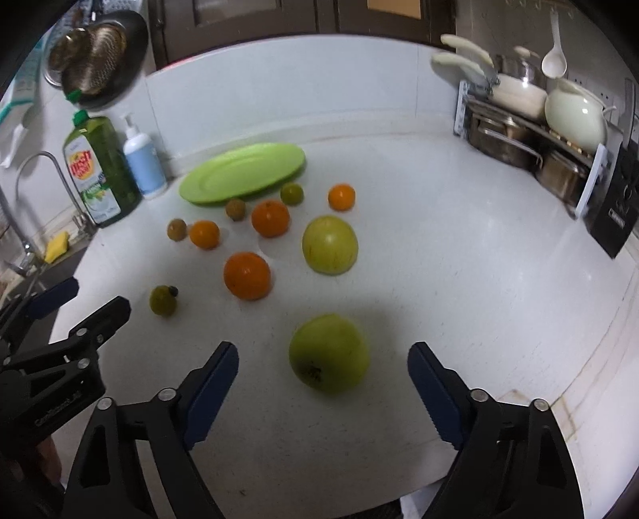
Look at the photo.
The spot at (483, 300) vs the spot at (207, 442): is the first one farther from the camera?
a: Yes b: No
a
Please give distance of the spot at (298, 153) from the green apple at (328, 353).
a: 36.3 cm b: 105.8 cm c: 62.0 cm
a
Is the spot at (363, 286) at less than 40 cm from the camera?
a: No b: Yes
b
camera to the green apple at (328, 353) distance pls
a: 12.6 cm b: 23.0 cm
a
